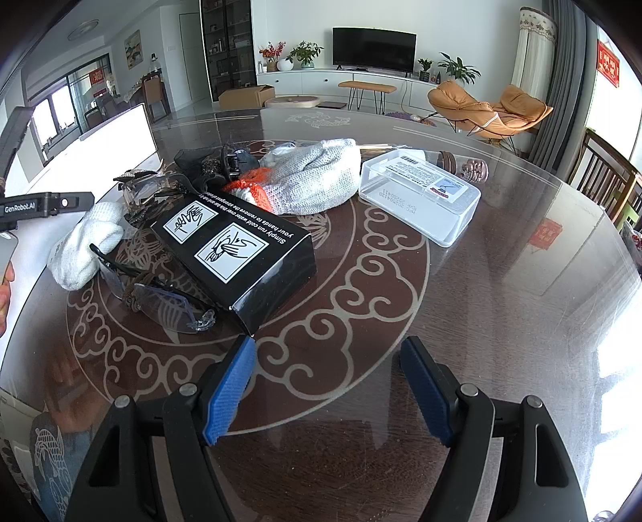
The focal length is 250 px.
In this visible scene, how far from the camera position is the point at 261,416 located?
0.10m

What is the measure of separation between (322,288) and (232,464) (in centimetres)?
10.9

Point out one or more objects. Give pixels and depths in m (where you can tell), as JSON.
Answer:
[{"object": "safety glasses", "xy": [161, 297]}, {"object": "black box", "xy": [237, 241], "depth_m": 0.123}, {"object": "clear plastic case", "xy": [421, 197]}]

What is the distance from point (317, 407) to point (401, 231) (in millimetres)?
134

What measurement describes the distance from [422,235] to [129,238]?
0.26 meters

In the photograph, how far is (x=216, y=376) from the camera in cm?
8.0

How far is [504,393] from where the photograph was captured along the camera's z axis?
0.325 ft

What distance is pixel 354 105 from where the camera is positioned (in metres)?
2.03

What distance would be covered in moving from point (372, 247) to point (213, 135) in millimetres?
349

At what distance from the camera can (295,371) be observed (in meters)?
0.12

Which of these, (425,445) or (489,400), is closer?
(489,400)

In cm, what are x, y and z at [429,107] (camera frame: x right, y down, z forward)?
(104.4, -166.4, 186.0)

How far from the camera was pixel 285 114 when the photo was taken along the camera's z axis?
383mm

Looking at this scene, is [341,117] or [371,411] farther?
[341,117]

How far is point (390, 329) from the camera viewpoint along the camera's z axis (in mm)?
128

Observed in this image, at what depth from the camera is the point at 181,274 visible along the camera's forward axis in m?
0.15

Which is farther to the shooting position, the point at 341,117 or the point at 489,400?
the point at 341,117

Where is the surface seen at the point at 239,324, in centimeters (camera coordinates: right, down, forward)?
(-4.2, 2.5, 11.8)
